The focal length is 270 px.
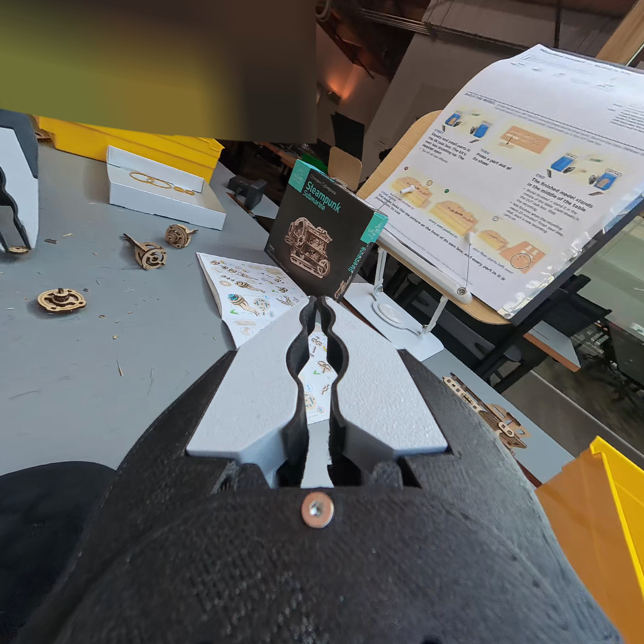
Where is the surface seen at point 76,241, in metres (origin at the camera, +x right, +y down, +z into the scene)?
(-0.279, -0.091, 0.308)

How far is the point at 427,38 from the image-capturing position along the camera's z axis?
13.311ft

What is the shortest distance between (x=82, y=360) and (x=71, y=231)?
20.4cm

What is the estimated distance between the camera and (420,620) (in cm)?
3.8

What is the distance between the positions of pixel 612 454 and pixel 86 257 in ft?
1.961

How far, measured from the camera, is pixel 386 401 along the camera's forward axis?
76mm

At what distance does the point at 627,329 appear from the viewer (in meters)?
3.327

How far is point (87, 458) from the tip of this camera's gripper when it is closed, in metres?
0.172

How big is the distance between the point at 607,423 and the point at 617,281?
170.4cm

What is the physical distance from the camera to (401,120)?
446.2 cm

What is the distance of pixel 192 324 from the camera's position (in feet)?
0.958

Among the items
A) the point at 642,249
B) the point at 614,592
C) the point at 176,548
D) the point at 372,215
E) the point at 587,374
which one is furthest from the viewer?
the point at 587,374

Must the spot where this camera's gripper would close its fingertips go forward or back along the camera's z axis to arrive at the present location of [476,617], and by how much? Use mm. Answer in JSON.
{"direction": "back", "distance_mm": 114}

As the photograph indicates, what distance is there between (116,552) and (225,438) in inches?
1.01

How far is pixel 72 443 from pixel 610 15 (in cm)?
517.7

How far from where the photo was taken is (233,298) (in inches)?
13.32

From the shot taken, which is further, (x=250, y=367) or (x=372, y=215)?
(x=372, y=215)

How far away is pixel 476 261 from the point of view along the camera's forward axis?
0.384 m

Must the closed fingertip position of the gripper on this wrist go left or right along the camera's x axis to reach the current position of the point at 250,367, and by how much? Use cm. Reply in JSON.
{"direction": "left", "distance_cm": 2.2}

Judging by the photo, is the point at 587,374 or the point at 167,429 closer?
the point at 167,429

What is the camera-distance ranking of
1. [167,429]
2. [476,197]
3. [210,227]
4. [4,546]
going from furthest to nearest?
[210,227] → [476,197] → [4,546] → [167,429]

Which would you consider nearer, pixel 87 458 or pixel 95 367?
pixel 87 458

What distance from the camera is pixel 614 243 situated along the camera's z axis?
3.319m

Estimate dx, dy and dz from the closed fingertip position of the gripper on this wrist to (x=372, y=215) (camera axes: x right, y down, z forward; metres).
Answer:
(0.068, -0.127, 0.204)

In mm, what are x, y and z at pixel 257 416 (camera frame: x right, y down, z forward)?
(-17, 25, 72)

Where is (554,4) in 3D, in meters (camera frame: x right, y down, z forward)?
(2.548, -3.476, 2.955)

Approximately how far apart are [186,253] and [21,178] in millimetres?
171
